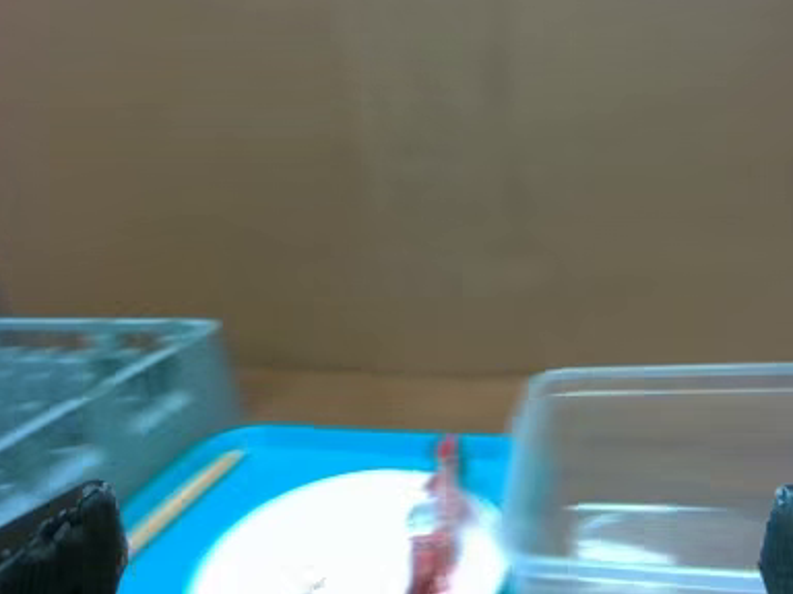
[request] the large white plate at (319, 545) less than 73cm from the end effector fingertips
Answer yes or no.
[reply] Yes.
